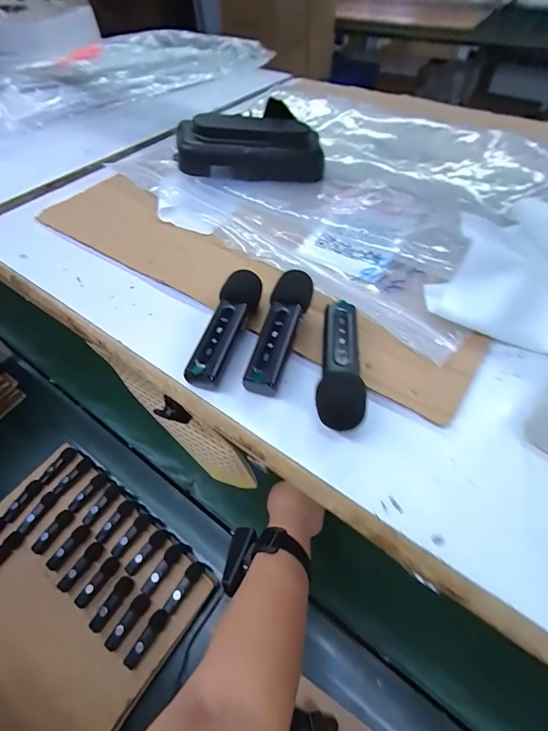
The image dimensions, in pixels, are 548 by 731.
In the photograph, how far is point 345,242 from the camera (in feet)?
0.717

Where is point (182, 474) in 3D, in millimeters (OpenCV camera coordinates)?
(-157, 187, 616)

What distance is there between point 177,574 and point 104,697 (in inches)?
5.56

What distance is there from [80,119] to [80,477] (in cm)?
49.0

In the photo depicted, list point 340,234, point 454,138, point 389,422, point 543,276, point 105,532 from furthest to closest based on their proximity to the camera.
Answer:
point 105,532 → point 454,138 → point 340,234 → point 543,276 → point 389,422

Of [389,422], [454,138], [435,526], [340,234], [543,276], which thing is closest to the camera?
[435,526]

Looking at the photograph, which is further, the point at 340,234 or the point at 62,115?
the point at 62,115

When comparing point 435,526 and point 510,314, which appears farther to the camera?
point 510,314

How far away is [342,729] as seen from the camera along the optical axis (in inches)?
16.24

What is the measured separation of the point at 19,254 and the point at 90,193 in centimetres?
7.6

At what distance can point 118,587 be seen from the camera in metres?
0.482

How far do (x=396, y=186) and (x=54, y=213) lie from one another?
24.6cm

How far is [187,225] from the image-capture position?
0.238 meters

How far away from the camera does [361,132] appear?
0.290 metres

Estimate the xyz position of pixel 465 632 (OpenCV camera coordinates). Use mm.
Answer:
(239, 333, 450)

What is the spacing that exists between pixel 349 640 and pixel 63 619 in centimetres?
37.6

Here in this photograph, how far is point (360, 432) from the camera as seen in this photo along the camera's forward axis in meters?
0.148

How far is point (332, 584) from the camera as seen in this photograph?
51.7 cm

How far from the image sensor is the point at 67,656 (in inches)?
17.54

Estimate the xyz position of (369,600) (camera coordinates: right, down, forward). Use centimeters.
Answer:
(13.2, 32.5, 49.8)

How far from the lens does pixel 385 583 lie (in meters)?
0.503

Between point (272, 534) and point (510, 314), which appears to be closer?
point (510, 314)
